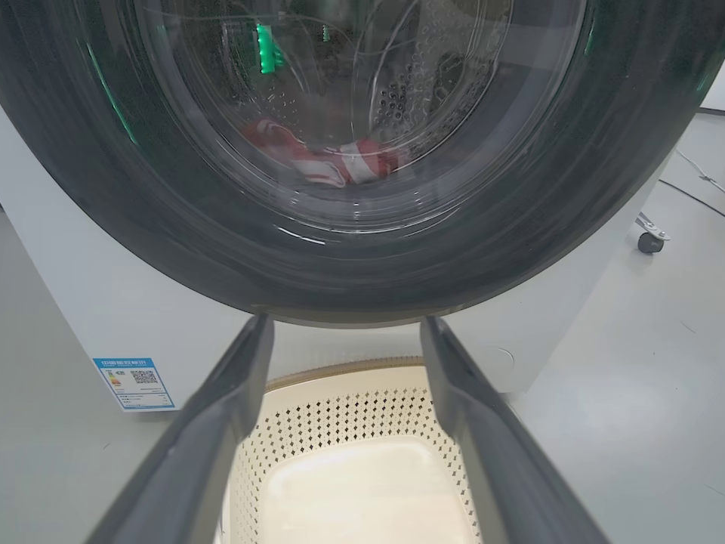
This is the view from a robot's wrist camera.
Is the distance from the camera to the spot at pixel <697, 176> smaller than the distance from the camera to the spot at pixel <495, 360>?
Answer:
No
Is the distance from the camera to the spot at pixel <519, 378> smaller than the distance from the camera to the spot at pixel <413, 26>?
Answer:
No
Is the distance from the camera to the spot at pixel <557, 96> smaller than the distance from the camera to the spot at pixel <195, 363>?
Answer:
Yes
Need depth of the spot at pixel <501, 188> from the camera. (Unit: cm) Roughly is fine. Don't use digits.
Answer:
Thirty-one centimetres
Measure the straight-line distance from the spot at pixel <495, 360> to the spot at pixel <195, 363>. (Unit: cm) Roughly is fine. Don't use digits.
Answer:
Thirty-seven centimetres
